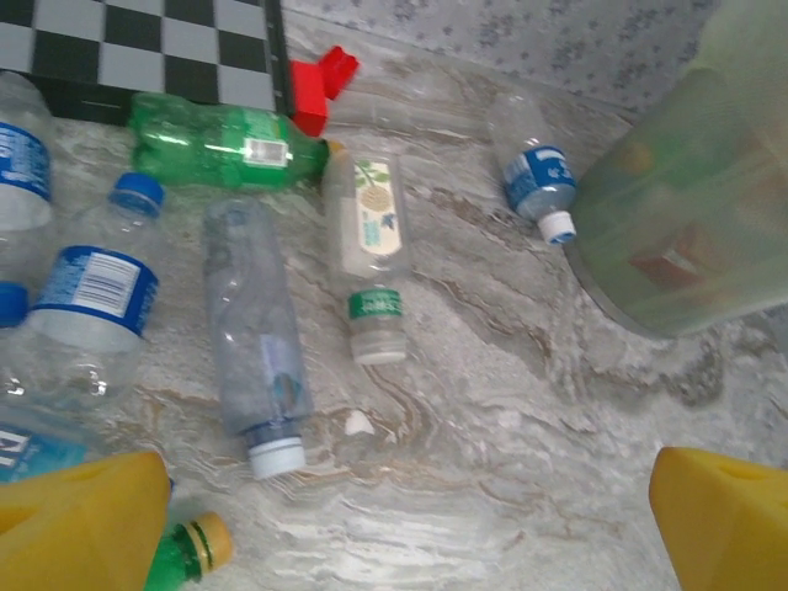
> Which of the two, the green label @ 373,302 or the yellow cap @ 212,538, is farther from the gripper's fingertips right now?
The green label
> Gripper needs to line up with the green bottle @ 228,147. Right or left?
Left
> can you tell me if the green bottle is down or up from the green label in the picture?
Up
